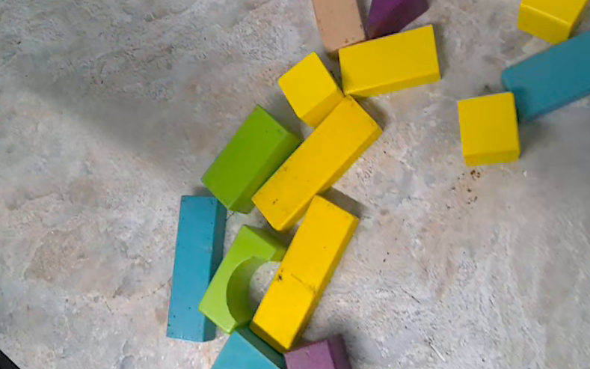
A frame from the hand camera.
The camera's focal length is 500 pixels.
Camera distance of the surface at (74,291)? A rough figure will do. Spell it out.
Fifteen inches
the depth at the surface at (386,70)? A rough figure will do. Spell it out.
Twelve inches
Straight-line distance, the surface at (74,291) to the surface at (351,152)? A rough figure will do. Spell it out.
Nine inches
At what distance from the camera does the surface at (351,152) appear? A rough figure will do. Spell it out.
Twelve inches
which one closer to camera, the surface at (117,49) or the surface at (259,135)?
The surface at (259,135)
